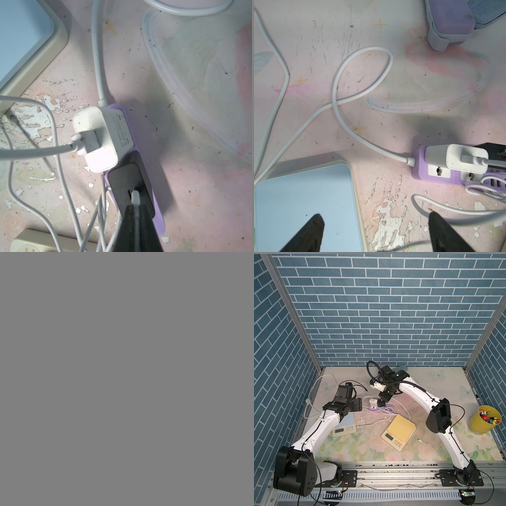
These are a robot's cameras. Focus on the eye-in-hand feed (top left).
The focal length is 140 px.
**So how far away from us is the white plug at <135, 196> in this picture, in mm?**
Somewhere near 105 millimeters.

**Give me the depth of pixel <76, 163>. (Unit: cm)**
Maybe 20.6 centimeters.

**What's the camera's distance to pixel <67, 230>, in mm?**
That's 209 millimeters.

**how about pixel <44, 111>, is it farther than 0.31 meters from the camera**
No.

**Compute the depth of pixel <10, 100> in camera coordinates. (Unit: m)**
I'd estimate 0.199 meters.

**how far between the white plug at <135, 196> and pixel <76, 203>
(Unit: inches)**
About 5.6 inches.

